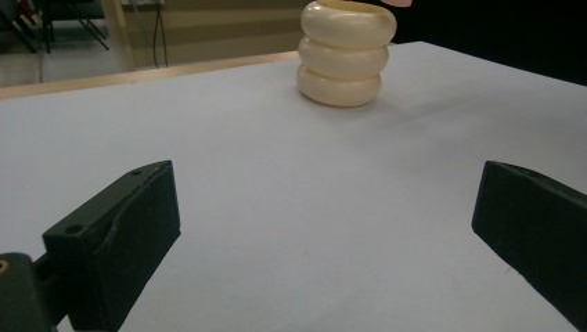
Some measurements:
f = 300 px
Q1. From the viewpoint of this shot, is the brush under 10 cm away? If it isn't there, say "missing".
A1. missing

Q2. Where in the image do you see the cup, and how far from the camera (in cm)? If it isn't there, say "missing".
A2. column 346, row 51, 30.8 cm

